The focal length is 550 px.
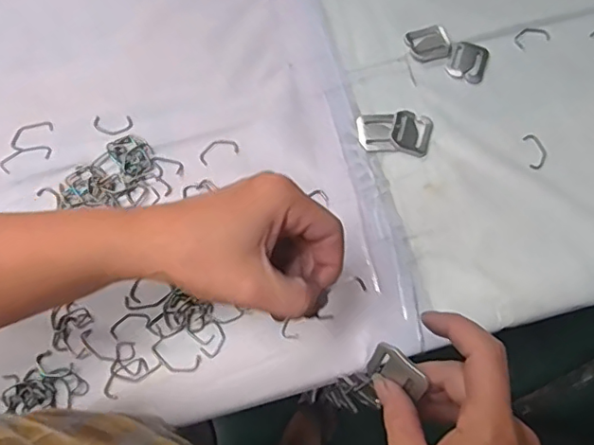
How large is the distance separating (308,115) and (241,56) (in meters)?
0.090

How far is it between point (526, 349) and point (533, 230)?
0.745 m

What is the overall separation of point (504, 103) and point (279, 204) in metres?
0.309

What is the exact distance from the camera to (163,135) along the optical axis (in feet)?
1.612

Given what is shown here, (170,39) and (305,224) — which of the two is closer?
(305,224)

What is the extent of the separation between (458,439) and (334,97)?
13.09 inches

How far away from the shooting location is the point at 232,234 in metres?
0.274

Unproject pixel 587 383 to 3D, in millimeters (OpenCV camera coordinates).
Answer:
(566, 314, 1050)

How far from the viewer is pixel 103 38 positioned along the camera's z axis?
53.0cm

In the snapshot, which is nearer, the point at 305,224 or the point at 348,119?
the point at 305,224

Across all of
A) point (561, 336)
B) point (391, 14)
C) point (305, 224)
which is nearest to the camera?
point (305, 224)

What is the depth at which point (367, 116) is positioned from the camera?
49.2 cm

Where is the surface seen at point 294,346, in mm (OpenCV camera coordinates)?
(-2, 99, 437)

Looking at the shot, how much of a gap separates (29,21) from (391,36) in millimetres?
351

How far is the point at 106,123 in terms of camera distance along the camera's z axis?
502mm

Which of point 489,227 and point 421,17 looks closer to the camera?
point 489,227

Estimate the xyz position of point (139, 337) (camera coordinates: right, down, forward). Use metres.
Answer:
(-0.127, 0.093, 0.442)

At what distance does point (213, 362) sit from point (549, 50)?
0.415 m

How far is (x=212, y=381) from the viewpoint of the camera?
1.408 feet

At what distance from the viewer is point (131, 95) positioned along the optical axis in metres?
0.508

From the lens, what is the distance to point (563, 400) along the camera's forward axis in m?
1.061

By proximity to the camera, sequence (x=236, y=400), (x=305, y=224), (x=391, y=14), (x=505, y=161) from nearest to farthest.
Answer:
(x=305, y=224)
(x=236, y=400)
(x=505, y=161)
(x=391, y=14)

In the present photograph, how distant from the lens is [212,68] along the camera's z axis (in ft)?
1.685
